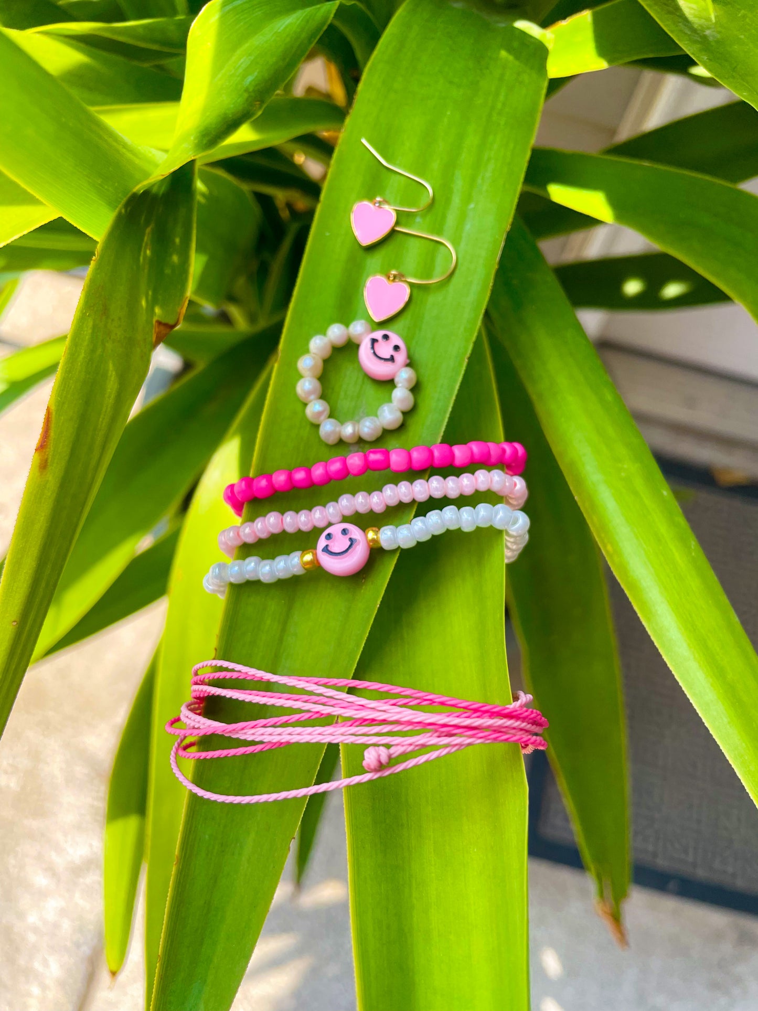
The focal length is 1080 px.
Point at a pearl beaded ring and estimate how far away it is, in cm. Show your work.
Location: (374, 364)
Opposite edges: (322, 439), (386, 331)
Apparent size = √((386 - 322)² + (439 - 331)²) = 126 px
True size ≈ 2.5 cm
Depth = focal length × true size / apparent size = 1080 × 2.5 / 126 = 21.4 cm
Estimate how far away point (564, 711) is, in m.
0.308
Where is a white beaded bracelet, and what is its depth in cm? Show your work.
Location: (358, 545)
Opposite edges: (203, 578), (524, 514)
Apparent size = √((524 - 203)² + (578 - 514)²) = 327 px
True size ≈ 6.6 cm
Depth = focal length × true size / apparent size = 1080 × 6.6 / 327 = 21.8 cm
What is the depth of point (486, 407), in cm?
24.3
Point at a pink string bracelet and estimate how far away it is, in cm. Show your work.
Location: (348, 727)
Opposite edges: (166, 724), (545, 727)
Apparent size = √((545 - 166)² + (727 - 724)²) = 379 px
True size ≈ 7.1 cm
Depth = focal length × true size / apparent size = 1080 × 7.1 / 379 = 20.2 cm
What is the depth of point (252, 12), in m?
0.216
